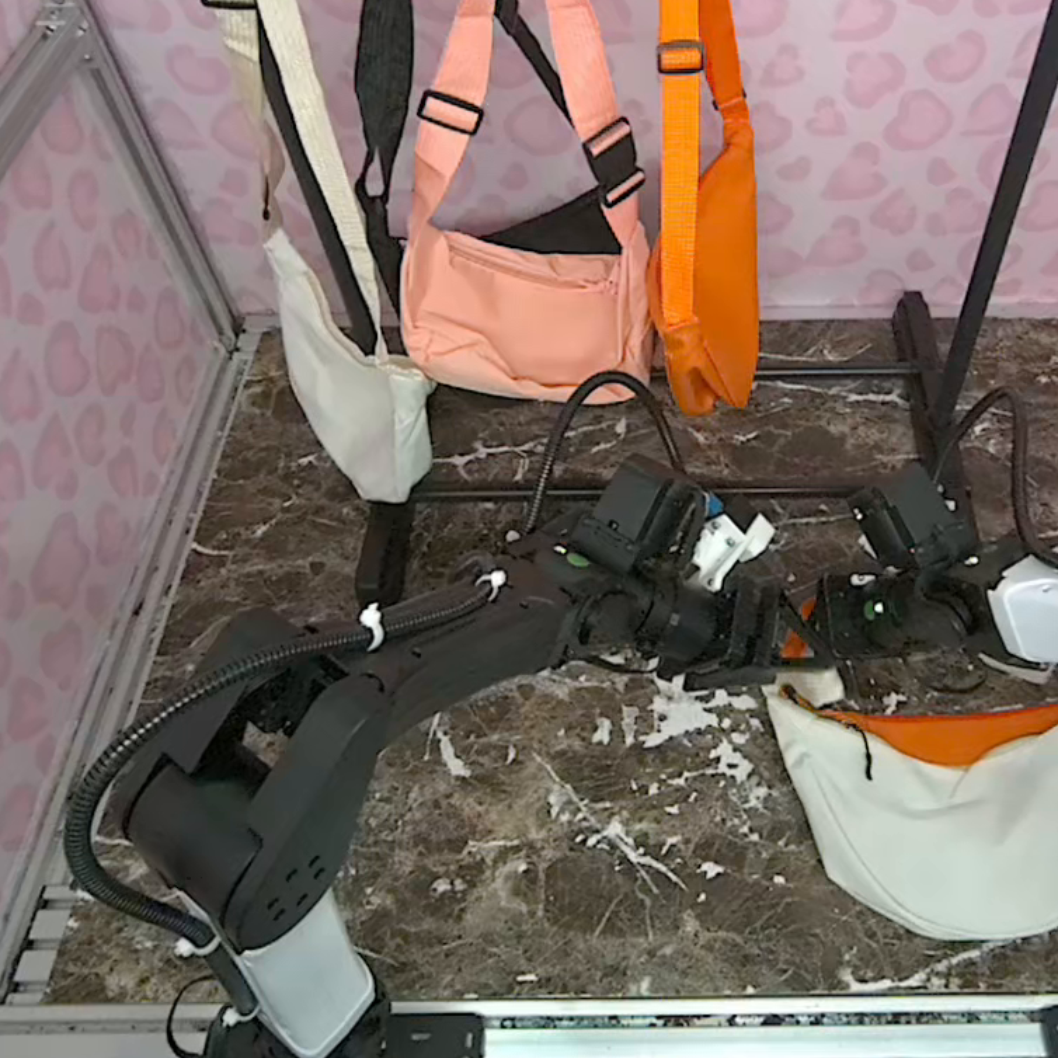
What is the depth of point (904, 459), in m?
1.101
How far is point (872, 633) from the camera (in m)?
0.838
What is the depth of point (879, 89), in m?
1.046
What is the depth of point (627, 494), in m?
0.724
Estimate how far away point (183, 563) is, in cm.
103.6
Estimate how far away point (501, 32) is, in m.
0.754
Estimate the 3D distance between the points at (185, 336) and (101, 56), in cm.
34.1
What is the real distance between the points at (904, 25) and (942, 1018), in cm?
84.5
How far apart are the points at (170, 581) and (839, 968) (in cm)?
71.4
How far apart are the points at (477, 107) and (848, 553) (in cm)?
54.6
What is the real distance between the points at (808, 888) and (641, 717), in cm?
19.5
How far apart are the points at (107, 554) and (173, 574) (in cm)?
7.5
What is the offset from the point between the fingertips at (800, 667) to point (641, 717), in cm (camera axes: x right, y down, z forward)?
-12.8, 6.7, 9.2
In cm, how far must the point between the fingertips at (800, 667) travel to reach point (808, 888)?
17.6
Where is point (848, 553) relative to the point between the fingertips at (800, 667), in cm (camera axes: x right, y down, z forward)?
7.1, -6.2, 19.7
